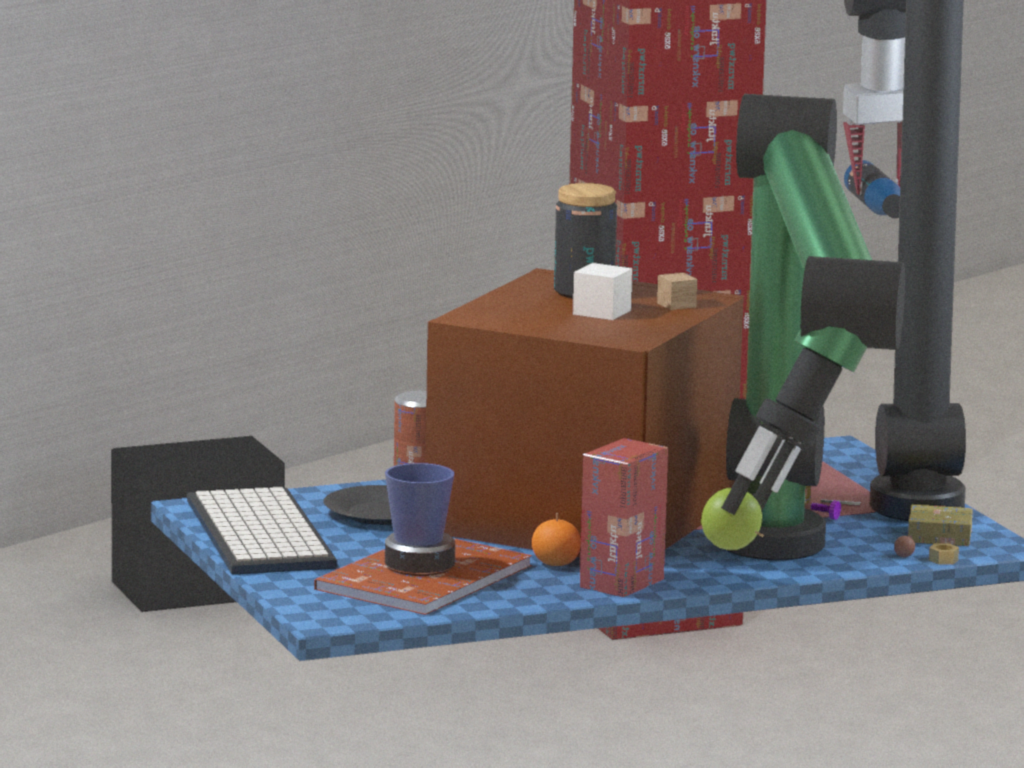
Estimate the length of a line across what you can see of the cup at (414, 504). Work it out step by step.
True size ≈ 6.9 cm
Opposite edges: (390, 504), (448, 504)
Apparent size = 448 - 390 = 58 px
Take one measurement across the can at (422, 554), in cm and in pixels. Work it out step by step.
True size ≈ 8.3 cm
Opposite edges: (385, 554), (454, 554)
Apparent size = 454 - 385 = 69 px
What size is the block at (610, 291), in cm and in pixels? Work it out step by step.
True size ≈ 7.1 cm
Opposite edges: (574, 290), (630, 292)
Apparent size = sqrt((630 - 574)^2 + (292 - 290)^2) = 56 px
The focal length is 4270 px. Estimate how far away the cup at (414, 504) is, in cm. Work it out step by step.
Distance = focal length * true size / apparent size = 4270 * 6.9 / 58 = 508.0 cm
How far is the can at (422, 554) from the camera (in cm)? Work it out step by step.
Distance = focal length * true size / apparent size = 4270 * 8.3 / 69 = 513.6 cm
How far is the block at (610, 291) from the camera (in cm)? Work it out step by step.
Distance = focal length * true size / apparent size = 4270 * 7.1 / 56 = 541.4 cm
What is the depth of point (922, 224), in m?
5.343
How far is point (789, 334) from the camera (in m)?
5.183
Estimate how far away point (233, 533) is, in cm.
523.9
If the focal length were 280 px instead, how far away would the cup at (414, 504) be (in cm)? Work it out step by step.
Distance = focal length * true size / apparent size = 280 * 6.9 / 58 = 33.3 cm
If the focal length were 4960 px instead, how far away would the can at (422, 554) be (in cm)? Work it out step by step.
Distance = focal length * true size / apparent size = 4960 * 8.3 / 69 = 596.6 cm
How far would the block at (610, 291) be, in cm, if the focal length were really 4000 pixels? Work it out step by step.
Distance = focal length * true size / apparent size = 4000 * 7.1 / 56 = 507.1 cm
